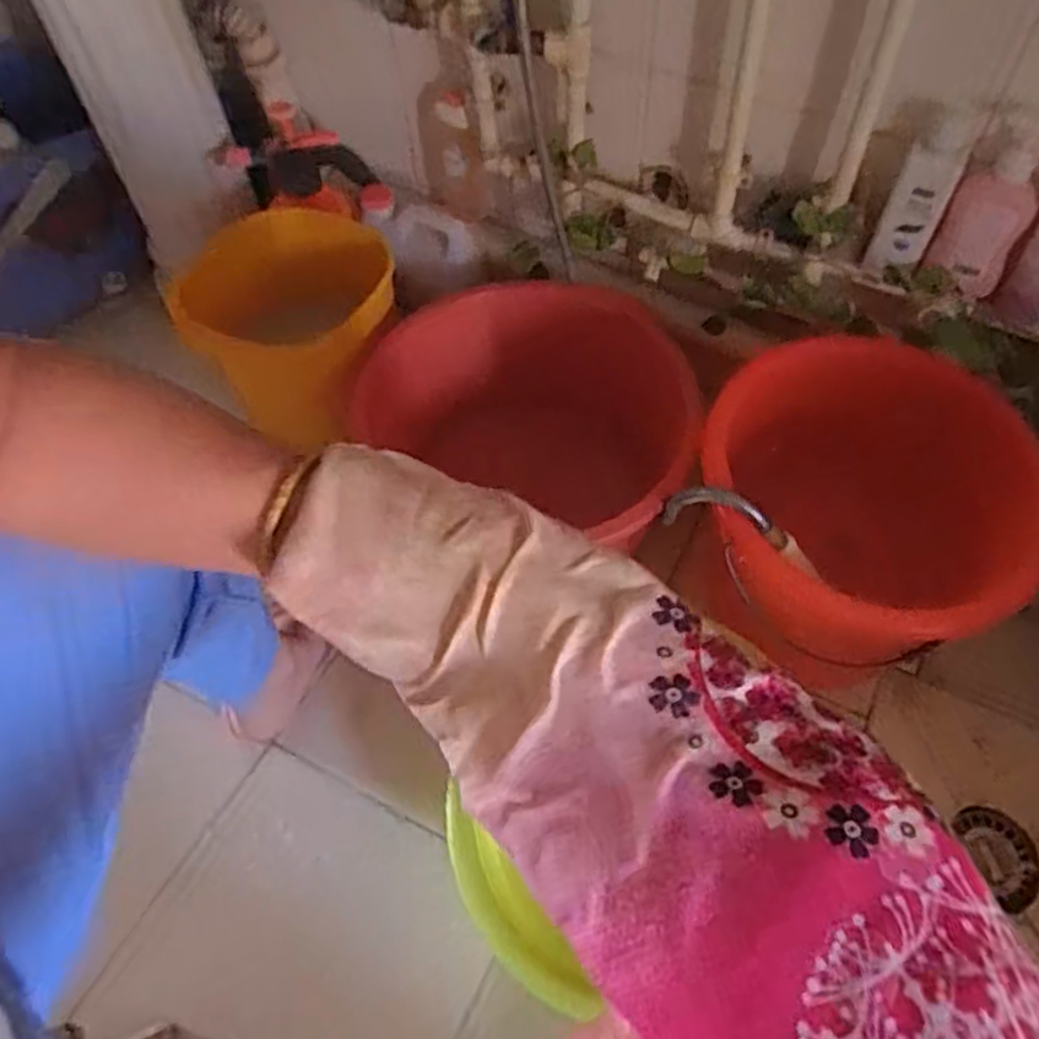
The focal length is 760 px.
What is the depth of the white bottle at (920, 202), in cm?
71.3
